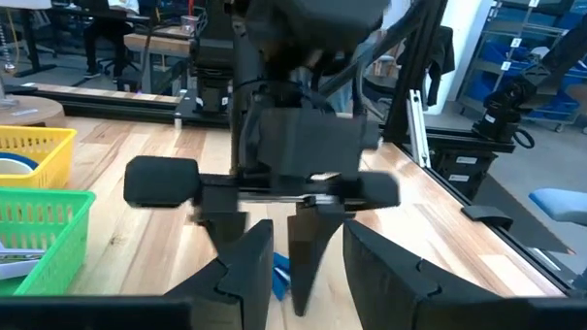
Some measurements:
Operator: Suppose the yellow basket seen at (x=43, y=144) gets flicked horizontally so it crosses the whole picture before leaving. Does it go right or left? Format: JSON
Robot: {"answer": "right"}
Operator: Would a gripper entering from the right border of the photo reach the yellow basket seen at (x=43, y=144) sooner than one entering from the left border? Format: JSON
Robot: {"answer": "no"}
